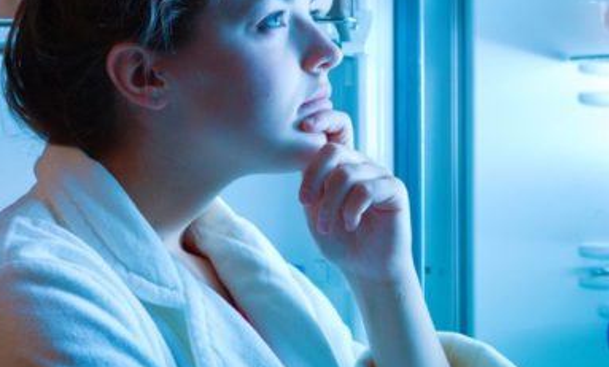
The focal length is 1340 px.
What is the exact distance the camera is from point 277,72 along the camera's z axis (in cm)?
123

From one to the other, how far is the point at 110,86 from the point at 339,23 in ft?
1.59

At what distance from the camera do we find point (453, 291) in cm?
178

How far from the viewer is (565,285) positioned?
181 cm

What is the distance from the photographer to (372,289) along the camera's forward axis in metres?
1.35

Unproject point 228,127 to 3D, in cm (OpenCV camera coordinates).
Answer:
(-7, -5, 123)

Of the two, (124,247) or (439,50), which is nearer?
(124,247)

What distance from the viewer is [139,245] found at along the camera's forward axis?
1220 mm

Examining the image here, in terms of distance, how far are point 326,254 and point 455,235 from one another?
44 centimetres

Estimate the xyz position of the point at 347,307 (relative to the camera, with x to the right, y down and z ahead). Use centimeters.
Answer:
(6, 17, 181)

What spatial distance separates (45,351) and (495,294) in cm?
87

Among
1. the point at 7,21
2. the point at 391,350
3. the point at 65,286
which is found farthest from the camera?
the point at 7,21

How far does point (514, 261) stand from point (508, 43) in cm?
29

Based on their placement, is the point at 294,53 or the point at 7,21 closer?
the point at 294,53

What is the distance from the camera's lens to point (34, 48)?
1279 millimetres

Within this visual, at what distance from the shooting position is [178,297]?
123cm

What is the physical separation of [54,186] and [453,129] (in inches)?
26.8

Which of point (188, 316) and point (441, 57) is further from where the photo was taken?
point (441, 57)

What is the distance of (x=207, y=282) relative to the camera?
137cm

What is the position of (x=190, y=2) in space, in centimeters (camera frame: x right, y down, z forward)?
(-11, -17, 123)

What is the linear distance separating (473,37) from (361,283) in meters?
0.51

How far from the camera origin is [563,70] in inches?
70.2

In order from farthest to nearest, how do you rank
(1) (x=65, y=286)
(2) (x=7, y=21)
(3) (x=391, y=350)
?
(2) (x=7, y=21) → (3) (x=391, y=350) → (1) (x=65, y=286)
